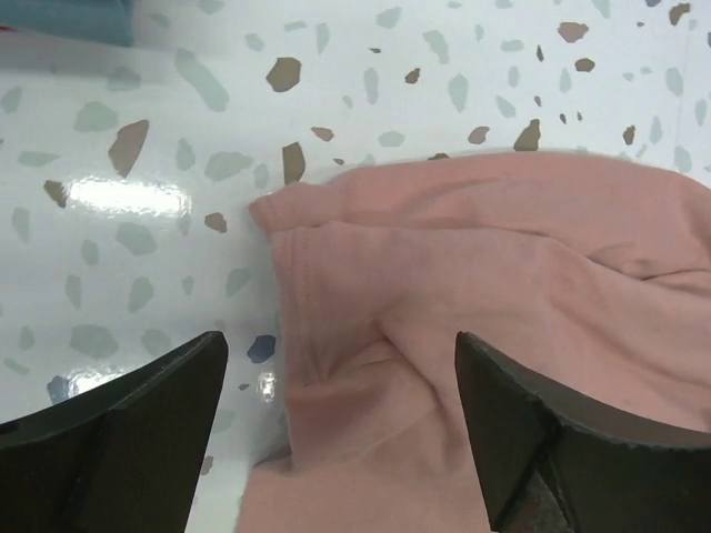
The 3D distance between the point at (331, 352) and the point at (618, 29) comes to 25.8 centimeters.
The 3D distance between the point at (32, 450) and the point at (577, 111) comes to 28.8 centimeters.
The 3D distance between the point at (290, 504) and the point at (103, 194) comes to 17.7 centimeters.
